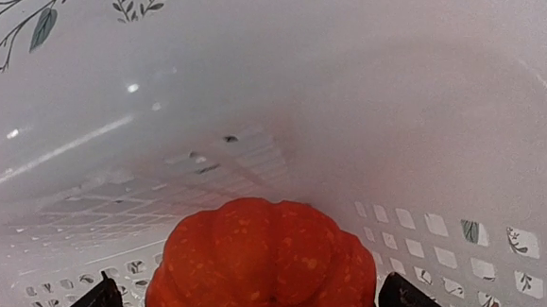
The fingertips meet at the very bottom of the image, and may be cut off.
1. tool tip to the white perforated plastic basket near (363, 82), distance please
9.7 cm
